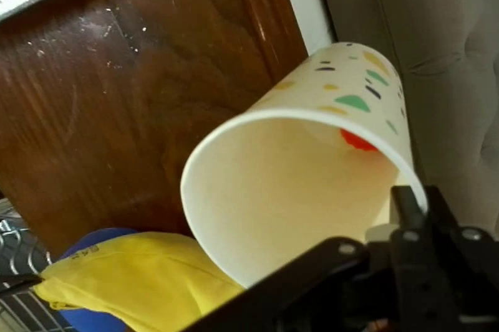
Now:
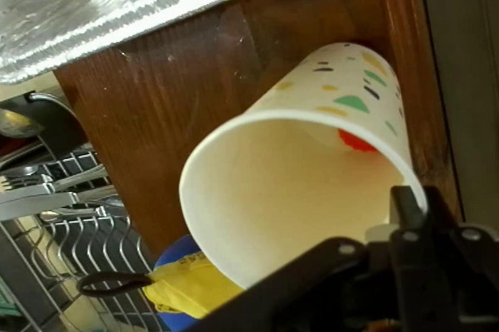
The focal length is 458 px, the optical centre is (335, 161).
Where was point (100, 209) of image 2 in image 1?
[2, 224]
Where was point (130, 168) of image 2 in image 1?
[17, 172]
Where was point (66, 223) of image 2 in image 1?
out of view
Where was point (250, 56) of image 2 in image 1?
[121, 45]
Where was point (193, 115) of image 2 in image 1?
[73, 110]
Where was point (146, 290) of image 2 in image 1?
[36, 289]
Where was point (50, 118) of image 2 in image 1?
out of view
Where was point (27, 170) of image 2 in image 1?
out of view
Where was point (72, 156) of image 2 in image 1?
out of view
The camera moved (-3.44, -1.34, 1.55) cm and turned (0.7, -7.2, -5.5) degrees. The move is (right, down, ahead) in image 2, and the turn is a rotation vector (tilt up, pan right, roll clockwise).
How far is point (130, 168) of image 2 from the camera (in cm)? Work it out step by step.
In image 1: (17, 172)
Lens distortion: small
With the camera's turn undone = (17, 172) rotated by (-0.7, 7.2, 5.5) degrees = (96, 151)
Disparity in x = 96 - 130 = -34 px
Pixels from centre = 96 - 335 = -239 px
Depth = (focal length * move right - pixels from centre * move ahead) / disparity = (458 * (-3.44) - (-239) * 1.55) / (-34) = (-1575.52 - (-370.45)) / (-34) = -1205.07 / (-34) = 35.4 cm
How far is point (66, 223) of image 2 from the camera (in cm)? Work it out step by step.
In image 1: out of view, so can't triangulate
Depth ~ 60.9 cm
